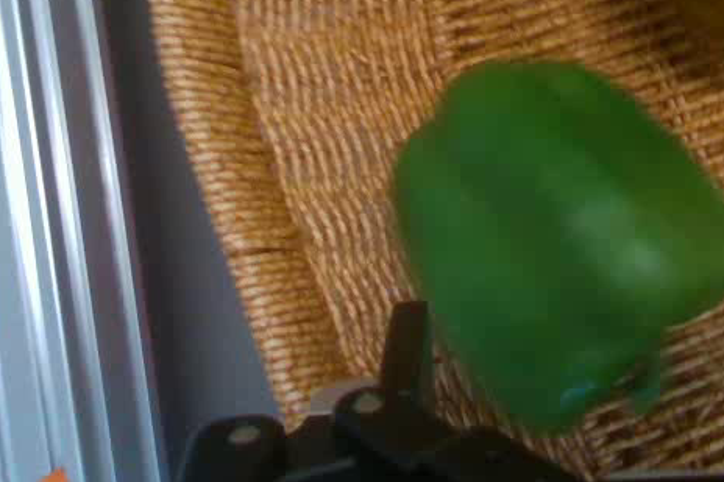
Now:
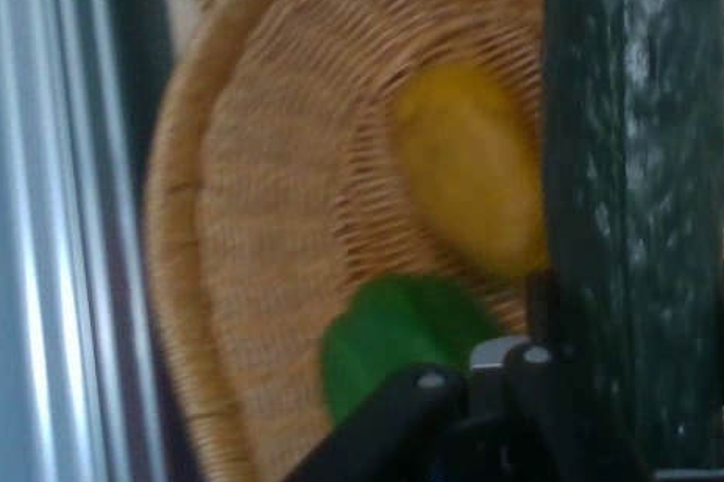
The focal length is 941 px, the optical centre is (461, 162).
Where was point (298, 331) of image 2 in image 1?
[380, 130]
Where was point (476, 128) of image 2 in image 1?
out of view
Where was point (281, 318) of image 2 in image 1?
[353, 110]
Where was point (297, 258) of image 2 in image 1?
[375, 19]
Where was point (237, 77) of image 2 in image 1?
out of view
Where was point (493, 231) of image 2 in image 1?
out of view
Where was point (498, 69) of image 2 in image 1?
out of view
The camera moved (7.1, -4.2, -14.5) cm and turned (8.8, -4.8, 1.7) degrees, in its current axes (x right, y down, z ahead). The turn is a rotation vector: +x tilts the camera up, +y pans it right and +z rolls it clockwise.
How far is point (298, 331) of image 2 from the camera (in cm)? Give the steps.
Same point in image 1: (380, 130)
Lens distortion: small
Without the rotation = (380, 130) rotated by (-8.8, 4.8, -1.7) degrees = (460, 276)
Shift in x = 460 - 298 = 162 px
Pixels from centre = 460 - 461 = -1 px
Depth = (focal length * move right - pixels from centre * move ahead) / shift = (941 * 7.1 - (-1) * (-14.5)) / 162 = (6681.1 - 14.5) / 162 = 6666.6 / 162 = 41.2 cm
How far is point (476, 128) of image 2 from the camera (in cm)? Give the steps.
Same point in image 1: out of view, so can't triangulate
Depth ≈ 34.5 cm
